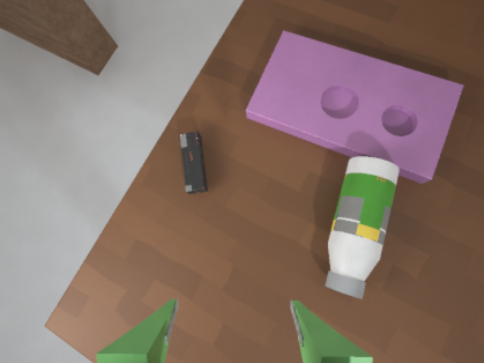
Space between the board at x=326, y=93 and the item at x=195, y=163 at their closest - 0.052 metres
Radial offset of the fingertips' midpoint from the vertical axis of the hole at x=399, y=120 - 0.205 metres
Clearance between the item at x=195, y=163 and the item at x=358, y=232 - 0.121 metres
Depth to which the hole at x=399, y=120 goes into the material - 0.010 metres
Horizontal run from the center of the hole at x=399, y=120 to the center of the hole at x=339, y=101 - 0.057 metres
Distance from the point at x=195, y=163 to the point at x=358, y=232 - 0.159 metres
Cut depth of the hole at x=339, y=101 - 0.009 metres
